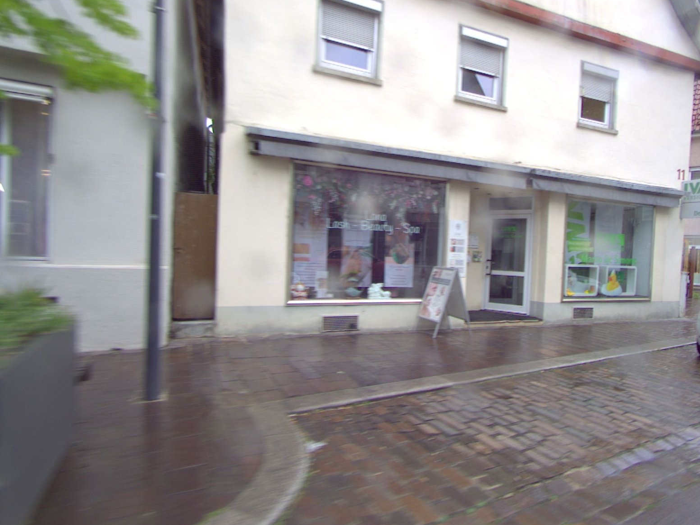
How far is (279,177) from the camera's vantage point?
689 cm

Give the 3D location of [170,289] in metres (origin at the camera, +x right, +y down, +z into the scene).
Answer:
(-2.63, 0.38, 6.69)

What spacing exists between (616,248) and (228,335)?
30.1 feet

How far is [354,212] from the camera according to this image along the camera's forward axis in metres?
8.02

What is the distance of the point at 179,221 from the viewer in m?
6.66

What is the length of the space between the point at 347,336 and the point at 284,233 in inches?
75.4

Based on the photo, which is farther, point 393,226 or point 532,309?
point 532,309

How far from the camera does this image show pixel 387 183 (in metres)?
7.73

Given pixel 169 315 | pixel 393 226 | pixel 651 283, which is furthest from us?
pixel 651 283

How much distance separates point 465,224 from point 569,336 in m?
3.19

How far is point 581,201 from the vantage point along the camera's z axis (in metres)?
9.77

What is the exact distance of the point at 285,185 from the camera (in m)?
6.94

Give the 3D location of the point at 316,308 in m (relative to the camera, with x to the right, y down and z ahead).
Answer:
(-0.53, 0.70, 7.15)

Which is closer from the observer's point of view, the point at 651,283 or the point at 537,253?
the point at 537,253

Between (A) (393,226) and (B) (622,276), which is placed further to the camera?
(B) (622,276)

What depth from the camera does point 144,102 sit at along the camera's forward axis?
109 inches

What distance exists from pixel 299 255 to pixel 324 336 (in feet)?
4.81

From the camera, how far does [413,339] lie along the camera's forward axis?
7719 millimetres

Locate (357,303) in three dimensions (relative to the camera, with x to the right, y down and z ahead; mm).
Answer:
(132, 649, 7407)

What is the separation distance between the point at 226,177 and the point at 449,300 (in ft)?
13.8

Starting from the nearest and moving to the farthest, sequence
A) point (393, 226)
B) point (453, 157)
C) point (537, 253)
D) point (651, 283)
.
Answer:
point (453, 157) < point (393, 226) < point (537, 253) < point (651, 283)

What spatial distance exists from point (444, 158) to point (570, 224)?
3870 millimetres

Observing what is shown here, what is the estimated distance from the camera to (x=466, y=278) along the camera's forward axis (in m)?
9.76
